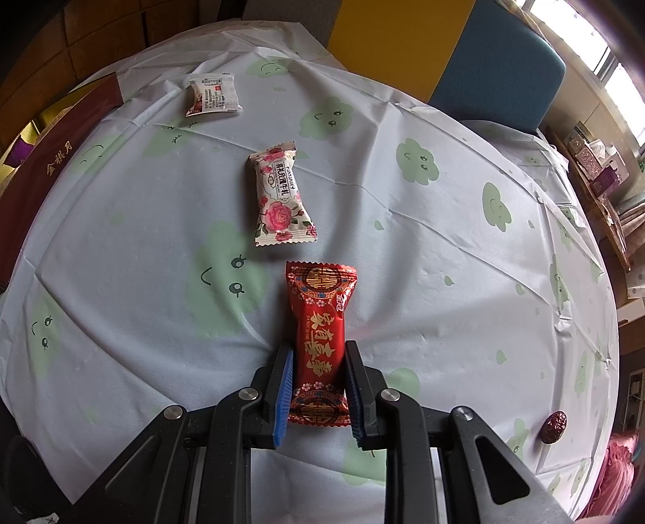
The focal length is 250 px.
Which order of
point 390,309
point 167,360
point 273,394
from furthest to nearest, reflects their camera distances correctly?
point 390,309 → point 167,360 → point 273,394

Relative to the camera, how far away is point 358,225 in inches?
5.95

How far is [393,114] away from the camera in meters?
0.214

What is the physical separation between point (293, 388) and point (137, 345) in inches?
3.34

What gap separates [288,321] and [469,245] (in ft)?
0.486

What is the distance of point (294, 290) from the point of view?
0.119 meters

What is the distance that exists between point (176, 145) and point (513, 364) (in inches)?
12.32

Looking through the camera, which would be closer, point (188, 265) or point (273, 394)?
point (273, 394)

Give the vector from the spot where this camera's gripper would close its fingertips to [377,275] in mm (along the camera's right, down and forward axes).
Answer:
(34, -40, 12)

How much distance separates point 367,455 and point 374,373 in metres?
0.053

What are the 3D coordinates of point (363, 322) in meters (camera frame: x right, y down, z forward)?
(0.025, 0.022, 0.129)

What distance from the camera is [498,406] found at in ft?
0.403

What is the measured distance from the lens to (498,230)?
0.598ft

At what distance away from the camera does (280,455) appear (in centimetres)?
9.6

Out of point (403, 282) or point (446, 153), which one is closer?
point (403, 282)

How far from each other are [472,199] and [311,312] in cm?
18.9

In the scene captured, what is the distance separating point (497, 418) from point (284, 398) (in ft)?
0.504

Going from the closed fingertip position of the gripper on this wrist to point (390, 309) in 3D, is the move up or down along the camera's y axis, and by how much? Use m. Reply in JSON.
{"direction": "up", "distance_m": 0.020}

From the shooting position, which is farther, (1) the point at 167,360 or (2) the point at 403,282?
(2) the point at 403,282

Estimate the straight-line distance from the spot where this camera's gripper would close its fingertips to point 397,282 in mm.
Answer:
60

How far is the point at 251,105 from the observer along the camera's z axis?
18.3 centimetres

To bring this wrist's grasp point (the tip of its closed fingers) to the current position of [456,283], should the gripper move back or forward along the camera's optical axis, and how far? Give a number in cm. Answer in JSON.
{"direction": "forward", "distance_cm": 2.2}

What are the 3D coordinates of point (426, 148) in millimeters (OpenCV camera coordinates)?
(109, -131, 203)

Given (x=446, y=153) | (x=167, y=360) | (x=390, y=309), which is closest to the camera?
(x=167, y=360)

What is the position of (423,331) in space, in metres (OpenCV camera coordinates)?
(0.063, 0.030, 0.134)

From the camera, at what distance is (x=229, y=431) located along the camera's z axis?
0.059 metres

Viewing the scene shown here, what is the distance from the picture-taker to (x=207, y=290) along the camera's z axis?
0.121 meters
